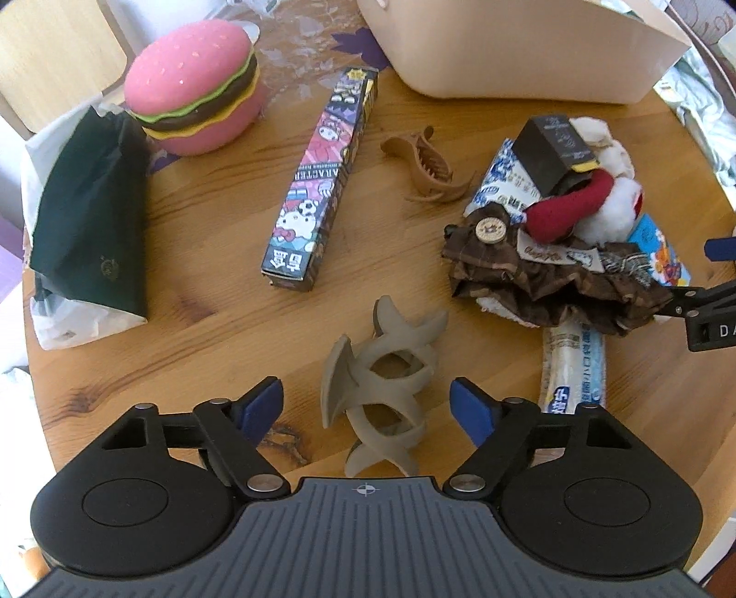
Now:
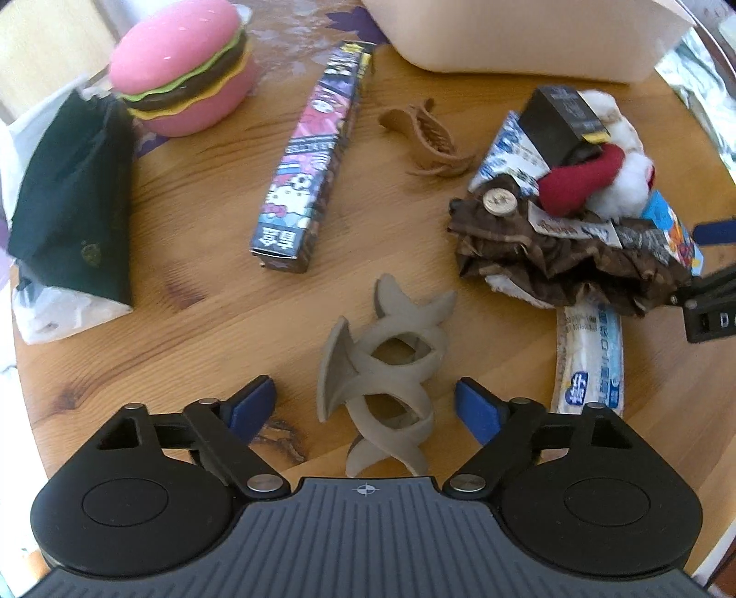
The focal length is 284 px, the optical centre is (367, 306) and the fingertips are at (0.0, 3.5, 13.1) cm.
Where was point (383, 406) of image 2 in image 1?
[379, 415]
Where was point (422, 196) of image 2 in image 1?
[420, 220]
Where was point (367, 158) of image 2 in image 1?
[370, 183]
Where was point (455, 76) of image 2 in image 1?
[454, 101]
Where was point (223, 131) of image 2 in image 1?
[233, 152]
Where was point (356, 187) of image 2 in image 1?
[358, 211]
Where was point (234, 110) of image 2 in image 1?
[244, 132]
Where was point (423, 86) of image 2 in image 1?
[424, 111]
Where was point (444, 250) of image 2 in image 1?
[438, 272]
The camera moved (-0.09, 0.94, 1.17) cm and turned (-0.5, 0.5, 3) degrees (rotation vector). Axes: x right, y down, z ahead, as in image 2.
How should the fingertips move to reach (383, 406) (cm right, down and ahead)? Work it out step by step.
Match in image 1: (379, 415)
Lens distortion: small
With the camera's turn undone = (379, 415) rotated by (0.5, -0.5, -3) degrees = (382, 411)
Parallax in y = 411 - 406 = 5 px, too small to triangulate
Estimated depth ~ 12.5 cm
Right of the camera ~ 0.7 cm
Down from the camera ~ 4.6 cm
From the fingertips = (right, down, depth) - fingertips = (0.7, 4.6, 12.5) - (0.0, 3.5, 13.1) = (0.7, 1.1, -0.6) cm
Between the fingers? yes
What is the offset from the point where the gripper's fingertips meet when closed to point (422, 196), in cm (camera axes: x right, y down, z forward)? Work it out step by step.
Match in image 1: (420, 220)
Lens distortion: too large to triangulate
Estimated depth ~ 14.0 cm
Right of the camera ~ 2.9 cm
Down from the camera ~ -5.8 cm
From the fingertips = (right, down, depth) - fingertips = (2.9, -5.8, 14.0) - (0.0, 3.5, 13.1) = (2.9, -9.3, 0.9) cm
Between the fingers? no
